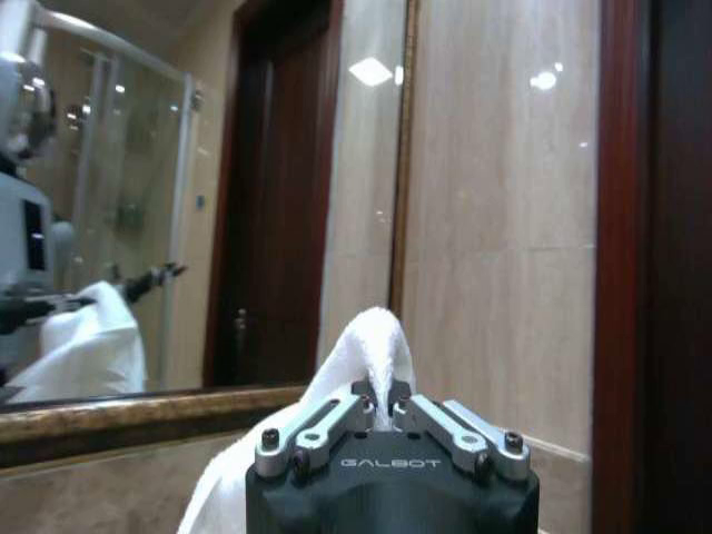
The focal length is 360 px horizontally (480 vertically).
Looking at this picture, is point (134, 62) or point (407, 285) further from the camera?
point (134, 62)

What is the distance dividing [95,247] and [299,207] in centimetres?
65.0

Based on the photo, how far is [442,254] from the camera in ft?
2.881

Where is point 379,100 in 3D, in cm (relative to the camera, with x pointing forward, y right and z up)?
(107.4, 6.3, 38.0)

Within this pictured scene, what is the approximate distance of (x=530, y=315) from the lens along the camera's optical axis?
0.727 metres

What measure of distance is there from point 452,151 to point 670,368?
0.539 m

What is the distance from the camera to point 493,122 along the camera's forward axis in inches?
32.44

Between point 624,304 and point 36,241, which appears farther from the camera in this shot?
point 36,241

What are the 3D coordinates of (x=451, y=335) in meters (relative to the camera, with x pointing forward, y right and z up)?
(0.838, 0.214, -0.110)

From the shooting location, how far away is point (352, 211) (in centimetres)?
109.0

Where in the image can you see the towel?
[373,346]

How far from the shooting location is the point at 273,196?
1536 millimetres

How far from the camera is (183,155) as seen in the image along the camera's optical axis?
1882 millimetres

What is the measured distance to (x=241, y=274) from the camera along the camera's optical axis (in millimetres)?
1586

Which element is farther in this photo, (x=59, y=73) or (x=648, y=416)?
(x=59, y=73)

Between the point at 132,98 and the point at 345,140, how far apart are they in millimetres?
1341

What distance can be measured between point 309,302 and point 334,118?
454 millimetres

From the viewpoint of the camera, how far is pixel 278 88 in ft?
5.177
